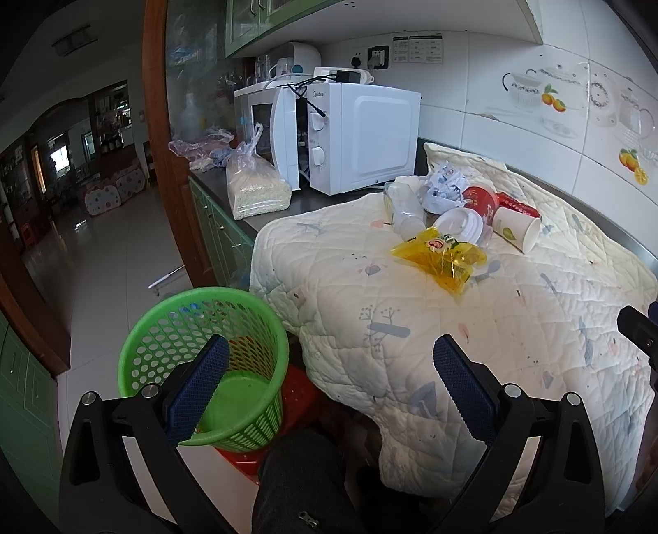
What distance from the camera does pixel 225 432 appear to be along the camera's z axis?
215mm

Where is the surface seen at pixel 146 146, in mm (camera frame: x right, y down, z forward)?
(-3101, -1996, 3051)

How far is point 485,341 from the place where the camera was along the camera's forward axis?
0.762 feet

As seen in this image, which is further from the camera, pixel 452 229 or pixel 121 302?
pixel 121 302

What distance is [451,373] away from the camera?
0.091 m

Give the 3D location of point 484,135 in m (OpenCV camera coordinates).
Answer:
(0.393, -0.336, 0.505)

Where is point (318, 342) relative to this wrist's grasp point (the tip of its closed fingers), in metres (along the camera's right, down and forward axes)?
(-0.017, 0.071, 0.207)

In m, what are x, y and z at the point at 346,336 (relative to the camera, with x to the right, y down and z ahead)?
(0.017, 0.083, 0.287)

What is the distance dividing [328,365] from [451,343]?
0.262 m

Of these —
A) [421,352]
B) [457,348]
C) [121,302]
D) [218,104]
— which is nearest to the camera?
[457,348]

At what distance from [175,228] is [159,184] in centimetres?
23.9

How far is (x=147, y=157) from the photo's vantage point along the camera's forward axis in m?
3.108

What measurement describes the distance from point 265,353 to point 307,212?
0.272 m

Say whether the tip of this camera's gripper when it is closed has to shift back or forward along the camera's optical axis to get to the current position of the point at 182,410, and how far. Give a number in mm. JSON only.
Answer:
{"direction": "back", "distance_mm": 67}

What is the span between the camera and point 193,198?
1.006 m

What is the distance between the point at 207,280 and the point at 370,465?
1226 mm

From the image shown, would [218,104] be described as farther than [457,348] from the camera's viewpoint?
Yes

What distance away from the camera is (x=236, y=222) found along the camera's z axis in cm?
50.4

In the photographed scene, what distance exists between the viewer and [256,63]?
2.310 feet

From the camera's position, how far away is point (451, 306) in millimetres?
278

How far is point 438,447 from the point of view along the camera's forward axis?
199 millimetres

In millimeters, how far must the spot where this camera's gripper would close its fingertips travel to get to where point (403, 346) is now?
139

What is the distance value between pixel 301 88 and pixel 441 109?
0.397 meters

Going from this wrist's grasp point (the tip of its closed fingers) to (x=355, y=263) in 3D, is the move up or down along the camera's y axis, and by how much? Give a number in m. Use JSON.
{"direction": "up", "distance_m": 0.038}

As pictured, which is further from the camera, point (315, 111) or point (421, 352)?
point (315, 111)

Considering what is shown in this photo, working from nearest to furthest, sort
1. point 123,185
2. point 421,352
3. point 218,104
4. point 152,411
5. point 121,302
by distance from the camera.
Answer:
1. point 152,411
2. point 421,352
3. point 218,104
4. point 121,302
5. point 123,185

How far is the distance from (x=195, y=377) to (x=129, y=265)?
2.212 meters
